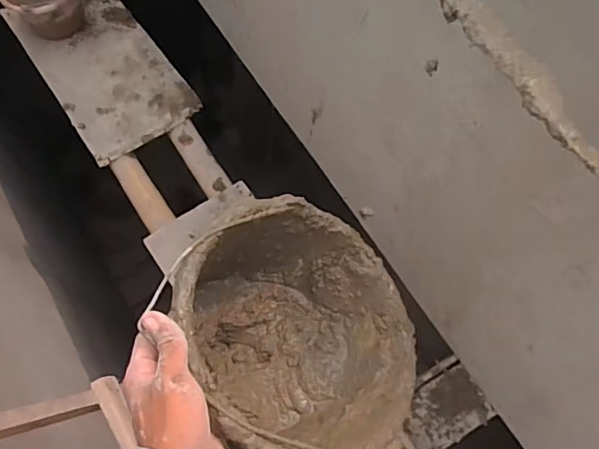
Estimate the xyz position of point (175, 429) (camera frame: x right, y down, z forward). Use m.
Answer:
(-0.079, 0.130, 0.327)

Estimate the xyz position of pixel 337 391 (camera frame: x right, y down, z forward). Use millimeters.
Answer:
(37, 169, 544)

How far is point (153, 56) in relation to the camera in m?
1.59

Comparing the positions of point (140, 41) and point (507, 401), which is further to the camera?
point (140, 41)

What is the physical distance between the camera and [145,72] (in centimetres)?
154.9

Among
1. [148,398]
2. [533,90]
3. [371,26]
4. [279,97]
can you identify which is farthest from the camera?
[279,97]

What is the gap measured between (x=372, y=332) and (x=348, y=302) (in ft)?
0.13

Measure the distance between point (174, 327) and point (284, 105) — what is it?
127.4cm

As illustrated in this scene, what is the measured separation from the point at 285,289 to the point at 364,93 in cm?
63.8

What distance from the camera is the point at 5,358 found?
1523 mm

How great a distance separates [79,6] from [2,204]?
1.36 m

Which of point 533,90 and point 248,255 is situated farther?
point 248,255

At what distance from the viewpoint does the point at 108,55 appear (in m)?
1.59

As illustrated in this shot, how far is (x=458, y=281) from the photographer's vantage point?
1153 millimetres

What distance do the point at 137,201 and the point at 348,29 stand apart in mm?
737

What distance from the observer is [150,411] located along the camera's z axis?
33.8 cm

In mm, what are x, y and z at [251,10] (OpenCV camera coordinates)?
(-135, -587, 1424)

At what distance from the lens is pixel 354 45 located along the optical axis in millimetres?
1036

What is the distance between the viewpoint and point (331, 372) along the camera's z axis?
1.841 ft

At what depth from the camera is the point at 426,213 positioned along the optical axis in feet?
3.69

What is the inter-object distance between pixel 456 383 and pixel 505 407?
0.13 meters

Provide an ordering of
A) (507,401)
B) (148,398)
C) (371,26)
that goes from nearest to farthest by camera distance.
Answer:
(148,398) → (371,26) → (507,401)

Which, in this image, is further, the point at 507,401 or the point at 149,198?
the point at 149,198
